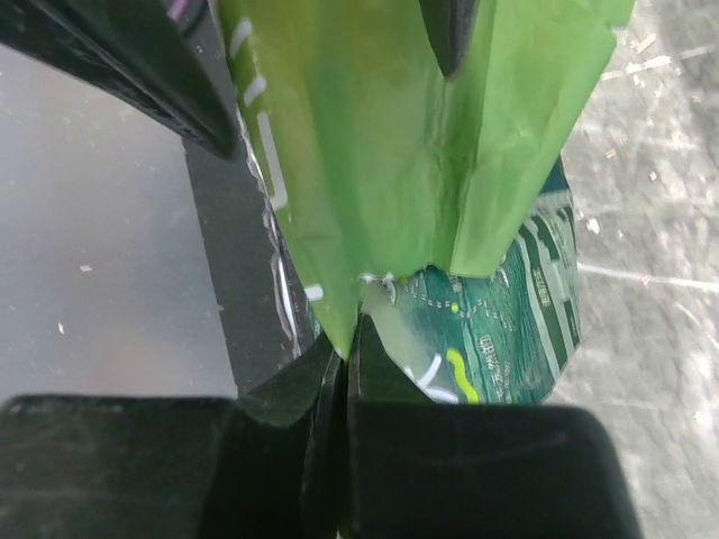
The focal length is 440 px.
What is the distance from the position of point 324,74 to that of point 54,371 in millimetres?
359

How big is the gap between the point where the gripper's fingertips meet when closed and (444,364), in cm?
3.8

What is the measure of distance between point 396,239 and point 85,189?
0.30 metres

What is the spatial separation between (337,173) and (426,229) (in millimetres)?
42

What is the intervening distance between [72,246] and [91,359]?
89mm

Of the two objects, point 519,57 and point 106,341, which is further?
point 106,341

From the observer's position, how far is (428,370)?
0.517 feet

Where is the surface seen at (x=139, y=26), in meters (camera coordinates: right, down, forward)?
(-0.045, -0.048, 0.086)

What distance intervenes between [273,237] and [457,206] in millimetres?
183

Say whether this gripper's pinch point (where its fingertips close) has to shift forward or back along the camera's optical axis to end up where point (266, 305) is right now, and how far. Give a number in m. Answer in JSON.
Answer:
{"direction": "forward", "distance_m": 0.155}

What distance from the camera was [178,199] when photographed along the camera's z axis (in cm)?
31.4

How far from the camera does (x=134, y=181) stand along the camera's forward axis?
321 mm

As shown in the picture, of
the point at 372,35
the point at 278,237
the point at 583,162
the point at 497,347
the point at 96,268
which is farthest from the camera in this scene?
the point at 96,268

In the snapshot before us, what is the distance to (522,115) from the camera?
0.13 m

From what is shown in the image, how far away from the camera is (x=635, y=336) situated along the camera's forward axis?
0.854ft

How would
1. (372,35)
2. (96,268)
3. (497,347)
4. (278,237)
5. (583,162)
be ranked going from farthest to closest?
(96,268), (278,237), (583,162), (497,347), (372,35)

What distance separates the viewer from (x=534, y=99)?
0.423ft

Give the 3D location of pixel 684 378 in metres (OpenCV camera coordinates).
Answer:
(0.186, 0.065, 0.256)

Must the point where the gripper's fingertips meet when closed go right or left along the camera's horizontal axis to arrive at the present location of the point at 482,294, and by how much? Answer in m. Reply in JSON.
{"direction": "right", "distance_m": 0.048}

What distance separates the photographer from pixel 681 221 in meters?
0.25

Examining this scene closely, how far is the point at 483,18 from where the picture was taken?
0.402 feet

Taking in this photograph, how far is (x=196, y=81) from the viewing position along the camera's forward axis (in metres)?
0.11

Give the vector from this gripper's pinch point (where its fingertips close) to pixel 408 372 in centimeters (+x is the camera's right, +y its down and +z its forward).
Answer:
(1.9, 1.8, 0.5)

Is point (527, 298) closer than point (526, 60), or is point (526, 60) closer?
point (526, 60)

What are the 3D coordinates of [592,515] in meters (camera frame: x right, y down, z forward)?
(0.015, 0.016, 0.029)

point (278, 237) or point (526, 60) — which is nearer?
point (526, 60)
